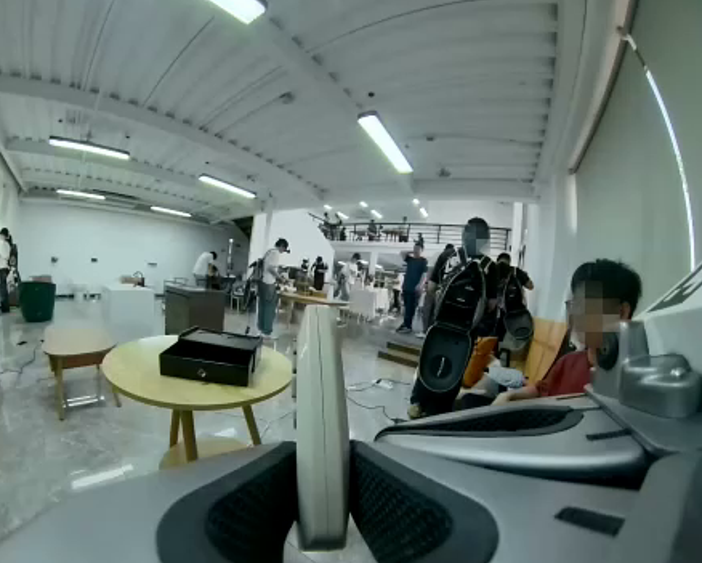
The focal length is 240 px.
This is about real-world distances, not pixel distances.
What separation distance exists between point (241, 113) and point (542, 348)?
174.27 inches

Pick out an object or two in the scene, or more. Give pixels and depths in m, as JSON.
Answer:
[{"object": "box", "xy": [212, 355], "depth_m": 0.693}, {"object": "remote", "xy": [319, 429], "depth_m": 0.088}]

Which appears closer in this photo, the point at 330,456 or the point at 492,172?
the point at 330,456

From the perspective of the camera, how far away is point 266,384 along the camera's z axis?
0.63m

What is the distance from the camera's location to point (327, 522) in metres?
0.07

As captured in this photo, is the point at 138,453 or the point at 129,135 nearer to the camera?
the point at 138,453

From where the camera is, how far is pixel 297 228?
5643mm

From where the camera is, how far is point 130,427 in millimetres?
1061

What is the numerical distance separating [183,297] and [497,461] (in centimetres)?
316.9

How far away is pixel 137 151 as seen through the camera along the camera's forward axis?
304.9 cm

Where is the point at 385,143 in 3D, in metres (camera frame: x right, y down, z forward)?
(0.424, -1.635, 2.790)

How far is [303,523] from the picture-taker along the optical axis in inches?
2.61

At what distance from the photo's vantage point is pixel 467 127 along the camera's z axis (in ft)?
9.00

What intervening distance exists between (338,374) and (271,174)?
16.015 feet

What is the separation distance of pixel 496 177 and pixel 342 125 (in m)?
2.60

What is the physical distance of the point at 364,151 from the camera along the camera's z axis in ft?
12.18

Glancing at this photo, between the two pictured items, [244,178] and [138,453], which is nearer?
[138,453]

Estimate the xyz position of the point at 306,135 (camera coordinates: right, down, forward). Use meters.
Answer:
(-0.586, -2.137, 3.338)
